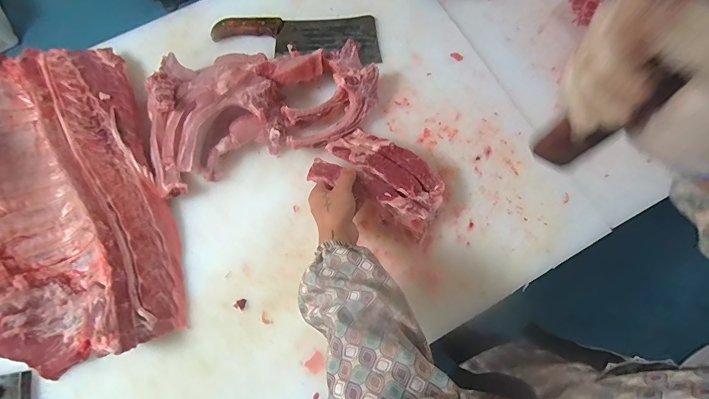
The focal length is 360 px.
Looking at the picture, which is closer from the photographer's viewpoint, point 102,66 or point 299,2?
point 102,66

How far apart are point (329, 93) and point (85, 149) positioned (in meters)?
0.43

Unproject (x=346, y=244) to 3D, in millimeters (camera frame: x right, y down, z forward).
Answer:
(-10, 57, 464)

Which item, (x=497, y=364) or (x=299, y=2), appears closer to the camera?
(x=497, y=364)

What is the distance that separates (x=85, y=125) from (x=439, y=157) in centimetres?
61.5

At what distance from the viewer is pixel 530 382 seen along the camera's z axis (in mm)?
444

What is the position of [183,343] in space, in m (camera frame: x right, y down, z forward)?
(-0.271, 0.229, 0.571)

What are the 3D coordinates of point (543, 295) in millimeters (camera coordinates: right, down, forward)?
(576, 293, 1095)

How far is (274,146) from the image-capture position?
640 millimetres

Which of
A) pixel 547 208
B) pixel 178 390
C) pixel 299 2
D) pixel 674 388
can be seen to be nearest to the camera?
pixel 674 388

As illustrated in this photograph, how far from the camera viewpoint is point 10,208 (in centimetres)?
58.1

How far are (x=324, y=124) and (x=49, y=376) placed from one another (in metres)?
0.59

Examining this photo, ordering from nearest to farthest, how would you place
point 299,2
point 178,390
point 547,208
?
point 178,390 → point 547,208 → point 299,2

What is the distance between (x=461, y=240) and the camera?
0.63m

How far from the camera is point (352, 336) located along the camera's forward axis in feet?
1.14

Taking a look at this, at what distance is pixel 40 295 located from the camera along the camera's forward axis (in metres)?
0.56

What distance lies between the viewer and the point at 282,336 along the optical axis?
1.901 ft

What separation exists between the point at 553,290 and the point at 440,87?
0.76 m

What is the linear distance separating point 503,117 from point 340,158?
326 millimetres

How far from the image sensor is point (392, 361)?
1.083 ft

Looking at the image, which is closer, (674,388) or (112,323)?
(674,388)

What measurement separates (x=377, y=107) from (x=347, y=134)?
0.289 feet

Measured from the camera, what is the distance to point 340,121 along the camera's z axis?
2.155 feet
